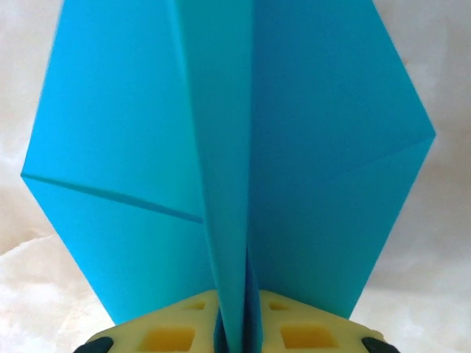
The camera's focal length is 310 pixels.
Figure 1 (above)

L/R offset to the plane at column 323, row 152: 24 mm right
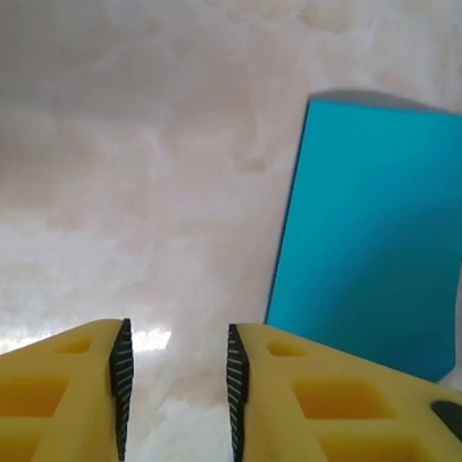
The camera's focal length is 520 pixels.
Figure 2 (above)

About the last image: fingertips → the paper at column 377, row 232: 114 mm
